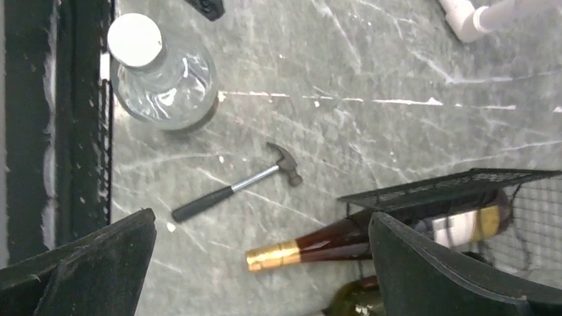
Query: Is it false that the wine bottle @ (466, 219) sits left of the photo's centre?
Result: Yes
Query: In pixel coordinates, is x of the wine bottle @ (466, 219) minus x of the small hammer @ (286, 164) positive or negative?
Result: Positive
